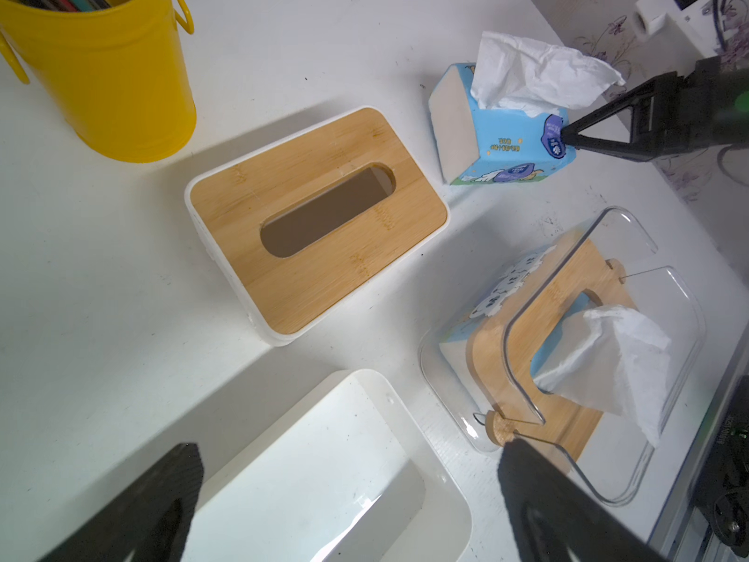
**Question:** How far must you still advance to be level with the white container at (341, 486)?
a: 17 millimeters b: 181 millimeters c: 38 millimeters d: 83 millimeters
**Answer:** d

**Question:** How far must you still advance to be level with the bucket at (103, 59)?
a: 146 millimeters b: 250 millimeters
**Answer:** a

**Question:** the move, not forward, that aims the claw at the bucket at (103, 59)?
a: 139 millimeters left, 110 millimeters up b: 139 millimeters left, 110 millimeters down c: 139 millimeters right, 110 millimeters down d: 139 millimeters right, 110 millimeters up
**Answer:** a

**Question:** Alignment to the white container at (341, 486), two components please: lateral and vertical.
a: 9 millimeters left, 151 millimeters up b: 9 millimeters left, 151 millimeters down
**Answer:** b

